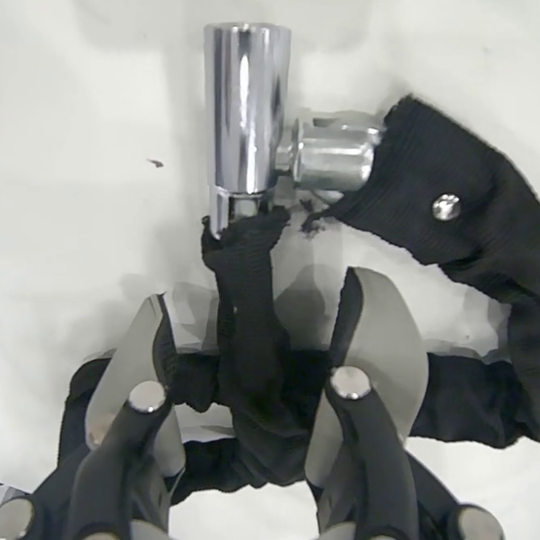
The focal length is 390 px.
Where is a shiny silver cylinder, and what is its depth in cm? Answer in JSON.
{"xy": [244, 58], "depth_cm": 7.9}
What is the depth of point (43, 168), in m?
0.11
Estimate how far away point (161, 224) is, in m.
0.12
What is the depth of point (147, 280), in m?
0.13
